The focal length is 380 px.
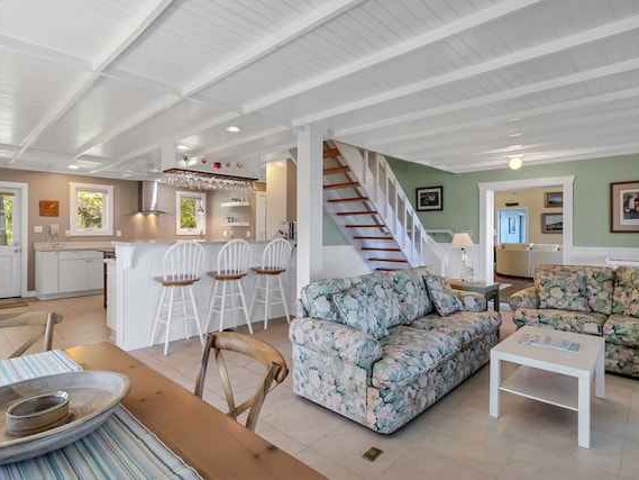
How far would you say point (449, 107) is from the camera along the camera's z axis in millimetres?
3539

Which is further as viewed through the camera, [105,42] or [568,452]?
[105,42]

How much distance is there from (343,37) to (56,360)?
2.25 meters

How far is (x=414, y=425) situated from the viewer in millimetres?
2418

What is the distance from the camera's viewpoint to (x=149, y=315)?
161 inches

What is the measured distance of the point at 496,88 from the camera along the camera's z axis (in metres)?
3.16

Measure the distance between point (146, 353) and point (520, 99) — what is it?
432 cm

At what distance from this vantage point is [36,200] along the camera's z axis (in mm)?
7006

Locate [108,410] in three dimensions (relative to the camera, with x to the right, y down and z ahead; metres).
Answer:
(-0.47, 0.38, 0.86)

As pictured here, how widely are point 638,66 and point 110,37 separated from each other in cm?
351

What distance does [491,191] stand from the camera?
697 centimetres

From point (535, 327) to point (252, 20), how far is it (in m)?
3.09

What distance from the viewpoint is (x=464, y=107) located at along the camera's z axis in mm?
3451

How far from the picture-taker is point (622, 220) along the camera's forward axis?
563cm

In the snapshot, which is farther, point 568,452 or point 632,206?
point 632,206

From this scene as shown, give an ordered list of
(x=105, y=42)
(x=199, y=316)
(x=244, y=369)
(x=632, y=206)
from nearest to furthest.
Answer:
(x=105, y=42) → (x=244, y=369) → (x=199, y=316) → (x=632, y=206)

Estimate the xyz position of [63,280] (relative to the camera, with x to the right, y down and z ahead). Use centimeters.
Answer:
(-449, 71, 678)

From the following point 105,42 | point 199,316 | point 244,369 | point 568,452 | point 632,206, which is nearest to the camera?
point 568,452

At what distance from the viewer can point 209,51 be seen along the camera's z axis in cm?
260

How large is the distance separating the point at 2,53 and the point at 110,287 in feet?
8.03

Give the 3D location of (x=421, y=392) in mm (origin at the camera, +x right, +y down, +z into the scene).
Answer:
(669, 998, 2471)

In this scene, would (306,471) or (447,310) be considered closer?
(306,471)

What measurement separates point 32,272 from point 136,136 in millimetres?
4078
